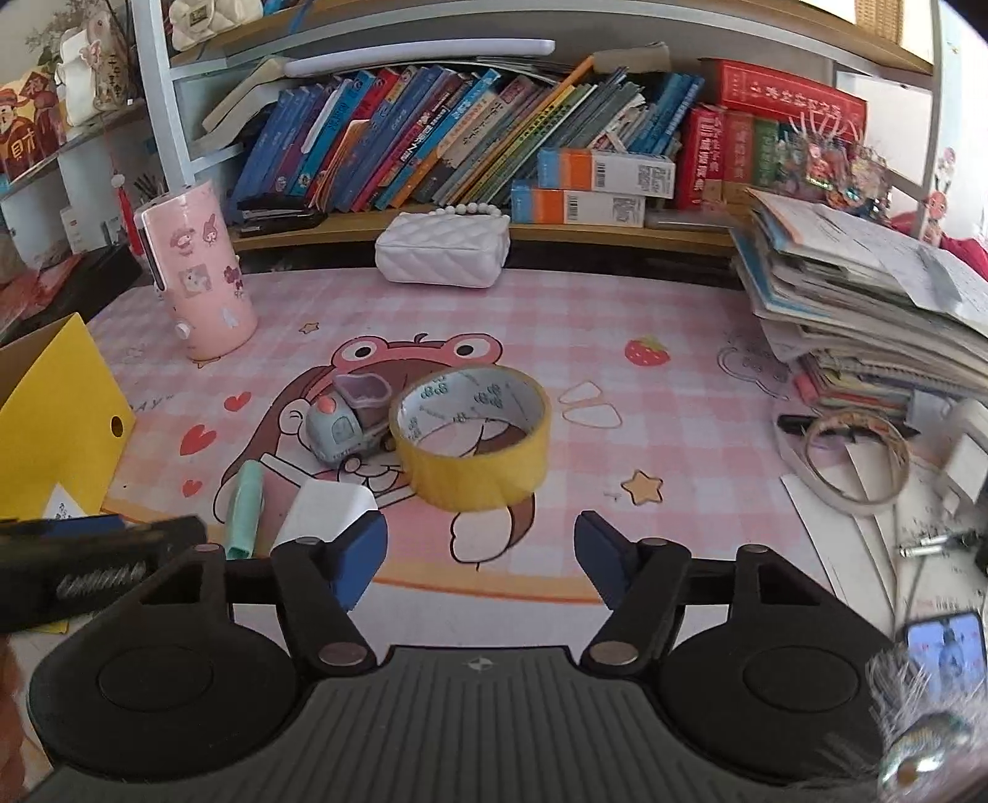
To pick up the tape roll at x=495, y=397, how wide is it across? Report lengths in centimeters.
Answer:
Close to 8.2 cm.
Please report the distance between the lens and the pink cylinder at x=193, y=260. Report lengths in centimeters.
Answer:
I'd estimate 33.1 cm.
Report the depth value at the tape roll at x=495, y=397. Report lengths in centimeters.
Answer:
That's 29.3 cm.
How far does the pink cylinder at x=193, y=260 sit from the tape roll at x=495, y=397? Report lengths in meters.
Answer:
Best guess: 0.289 m.
